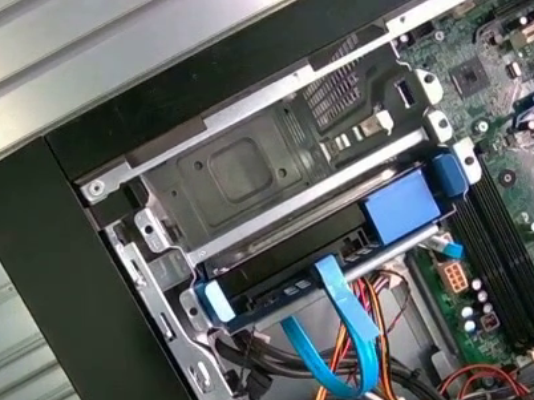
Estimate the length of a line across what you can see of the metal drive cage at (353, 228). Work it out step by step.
Physical size ≈ 14.1 cm
Endpoints: (150, 317), (480, 173)
Size in the image = sqrt((480 - 150)^2 + (317 - 173)^2) = 360 px
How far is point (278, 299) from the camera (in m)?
0.22
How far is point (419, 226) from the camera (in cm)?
21.2
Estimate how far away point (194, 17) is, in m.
0.35
